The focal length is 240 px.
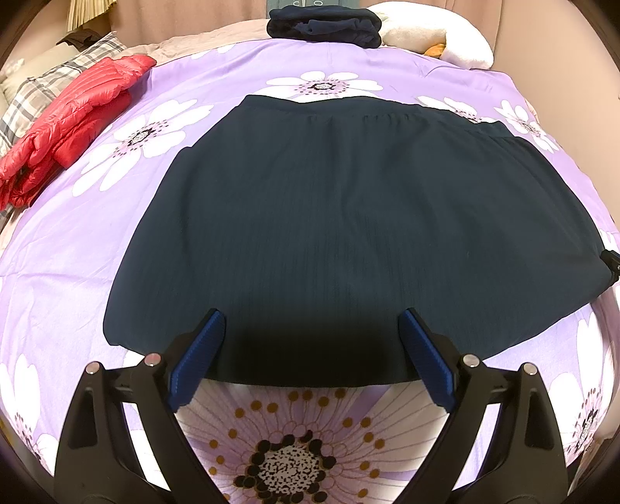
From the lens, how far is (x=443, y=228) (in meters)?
0.144

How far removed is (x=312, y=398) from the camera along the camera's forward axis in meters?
0.111

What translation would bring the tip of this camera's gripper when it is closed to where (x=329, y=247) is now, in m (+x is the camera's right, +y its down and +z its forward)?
(0.011, -0.035, 0.005)

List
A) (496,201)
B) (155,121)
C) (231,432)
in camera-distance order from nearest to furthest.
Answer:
(231,432)
(496,201)
(155,121)

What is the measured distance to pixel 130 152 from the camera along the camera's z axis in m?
0.271

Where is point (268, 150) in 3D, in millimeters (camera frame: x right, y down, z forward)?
(-36, -85, 195)

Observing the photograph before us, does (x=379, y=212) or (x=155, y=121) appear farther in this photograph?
(x=155, y=121)

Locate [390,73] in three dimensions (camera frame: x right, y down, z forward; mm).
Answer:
(202, -439, 459)

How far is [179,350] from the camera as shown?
7.4 cm

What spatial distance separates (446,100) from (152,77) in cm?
76.3

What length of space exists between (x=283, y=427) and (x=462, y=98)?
69.5cm

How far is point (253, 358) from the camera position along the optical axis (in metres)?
0.105

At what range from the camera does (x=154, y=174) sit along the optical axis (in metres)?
0.229

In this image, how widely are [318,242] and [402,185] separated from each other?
0.088 meters

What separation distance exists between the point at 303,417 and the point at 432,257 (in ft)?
0.391

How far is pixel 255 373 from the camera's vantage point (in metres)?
0.102

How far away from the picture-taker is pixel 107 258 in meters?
0.159

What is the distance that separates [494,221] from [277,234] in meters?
0.166

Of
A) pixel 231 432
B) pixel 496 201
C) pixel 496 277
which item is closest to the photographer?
pixel 231 432

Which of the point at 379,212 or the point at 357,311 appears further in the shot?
the point at 379,212

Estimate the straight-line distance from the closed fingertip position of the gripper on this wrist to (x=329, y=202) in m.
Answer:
0.071

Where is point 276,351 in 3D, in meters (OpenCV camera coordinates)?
(-0.016, 0.050, 0.107)

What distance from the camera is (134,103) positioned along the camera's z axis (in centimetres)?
41.8

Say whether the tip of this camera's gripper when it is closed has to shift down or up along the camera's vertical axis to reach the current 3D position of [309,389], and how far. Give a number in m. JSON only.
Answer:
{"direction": "down", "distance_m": 0.043}

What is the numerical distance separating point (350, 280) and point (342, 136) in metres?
0.155

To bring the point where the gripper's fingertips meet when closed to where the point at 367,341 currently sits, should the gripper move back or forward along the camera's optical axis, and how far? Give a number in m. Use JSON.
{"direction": "back", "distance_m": 0.022}
